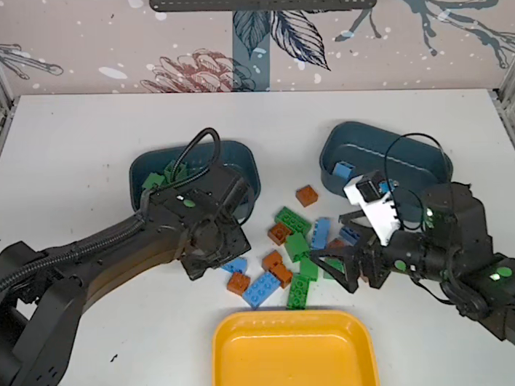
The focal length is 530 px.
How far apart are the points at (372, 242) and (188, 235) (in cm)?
24.4
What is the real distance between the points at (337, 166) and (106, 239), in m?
0.627
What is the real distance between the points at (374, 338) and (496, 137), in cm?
58.4
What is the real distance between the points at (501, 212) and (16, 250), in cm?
92.1
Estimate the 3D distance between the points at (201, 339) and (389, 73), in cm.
75.2
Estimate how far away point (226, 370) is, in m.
0.845
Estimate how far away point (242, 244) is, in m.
0.817
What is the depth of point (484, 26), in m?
1.164
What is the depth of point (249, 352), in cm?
86.0
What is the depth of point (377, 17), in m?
1.151
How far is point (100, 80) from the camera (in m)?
1.255
